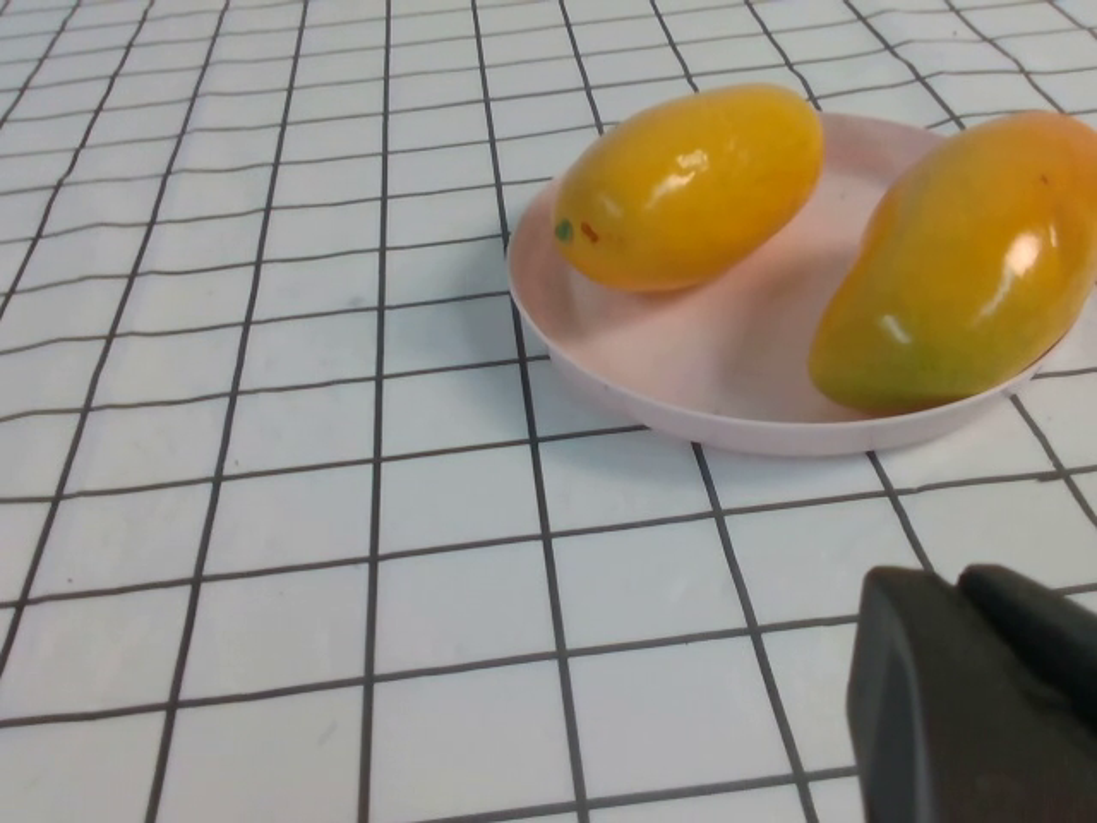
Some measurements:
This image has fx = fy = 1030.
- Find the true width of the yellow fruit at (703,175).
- Roughly 2.2 in.
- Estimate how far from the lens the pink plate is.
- Roughly 13.1 in.
